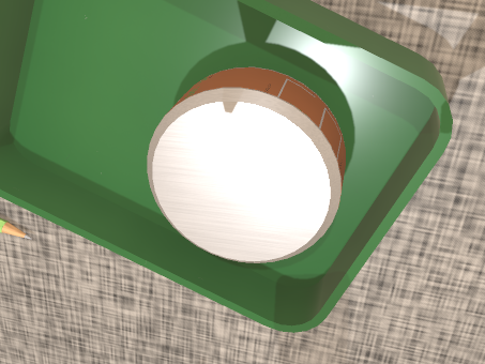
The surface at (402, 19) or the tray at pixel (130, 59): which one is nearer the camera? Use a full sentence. Of the surface at (402, 19) and the tray at pixel (130, 59), the lower depth value goes to the surface at (402, 19).
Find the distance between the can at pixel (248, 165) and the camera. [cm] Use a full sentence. The image puts the can at pixel (248, 165) at a depth of 22.9 cm.
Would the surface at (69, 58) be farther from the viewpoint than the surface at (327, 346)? no
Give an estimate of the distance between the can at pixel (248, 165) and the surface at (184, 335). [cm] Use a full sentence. The direct distance between the can at pixel (248, 165) and the surface at (184, 335) works out to 15.5 cm.
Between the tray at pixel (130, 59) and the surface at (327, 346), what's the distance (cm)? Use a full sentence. Going straight from the tray at pixel (130, 59) to the surface at (327, 346) covers 19.1 cm.
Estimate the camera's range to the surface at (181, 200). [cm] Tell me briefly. The camera depth at the surface at (181, 200) is 24.5 cm.
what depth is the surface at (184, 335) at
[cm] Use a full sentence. The range from the camera to the surface at (184, 335) is 34.1 cm.
